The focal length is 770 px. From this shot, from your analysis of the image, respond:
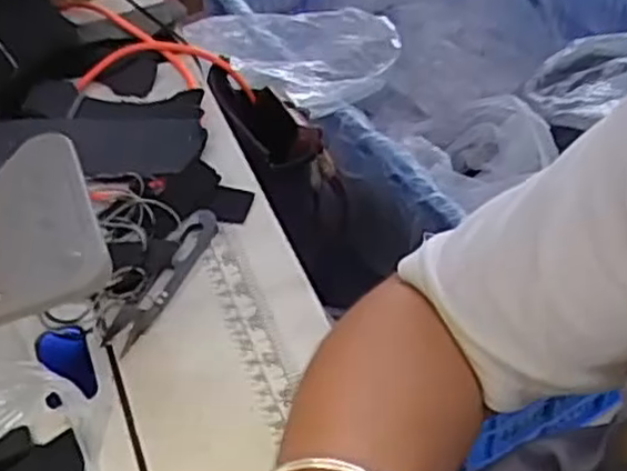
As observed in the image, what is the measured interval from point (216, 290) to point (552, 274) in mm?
216

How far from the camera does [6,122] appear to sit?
55.0 centimetres

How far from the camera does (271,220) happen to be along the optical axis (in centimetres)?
47.3

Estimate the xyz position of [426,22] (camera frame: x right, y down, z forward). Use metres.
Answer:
(0.141, -0.265, 0.973)

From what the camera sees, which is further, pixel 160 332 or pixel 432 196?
pixel 432 196

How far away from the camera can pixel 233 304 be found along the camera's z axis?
0.441 meters

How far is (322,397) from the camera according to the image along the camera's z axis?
281 millimetres

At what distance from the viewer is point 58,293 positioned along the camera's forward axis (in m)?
0.345

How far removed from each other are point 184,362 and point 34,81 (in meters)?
0.270

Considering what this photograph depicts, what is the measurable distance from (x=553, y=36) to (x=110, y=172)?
0.673 meters

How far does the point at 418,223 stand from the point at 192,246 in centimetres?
31.0

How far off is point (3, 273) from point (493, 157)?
0.544 meters

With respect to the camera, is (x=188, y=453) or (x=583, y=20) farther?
(x=583, y=20)

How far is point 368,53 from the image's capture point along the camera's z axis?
0.782 metres

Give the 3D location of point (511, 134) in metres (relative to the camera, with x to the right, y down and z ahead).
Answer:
(0.192, -0.098, 0.765)

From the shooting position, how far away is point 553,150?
2.414 ft

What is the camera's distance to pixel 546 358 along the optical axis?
0.997 ft

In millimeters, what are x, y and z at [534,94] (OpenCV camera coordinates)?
(225, -143, 802)

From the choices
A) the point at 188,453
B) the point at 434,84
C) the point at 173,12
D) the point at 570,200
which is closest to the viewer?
the point at 570,200

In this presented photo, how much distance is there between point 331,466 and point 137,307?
230 millimetres

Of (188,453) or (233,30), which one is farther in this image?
(233,30)

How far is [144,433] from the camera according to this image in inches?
15.44

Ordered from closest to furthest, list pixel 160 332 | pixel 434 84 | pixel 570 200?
pixel 570 200, pixel 160 332, pixel 434 84
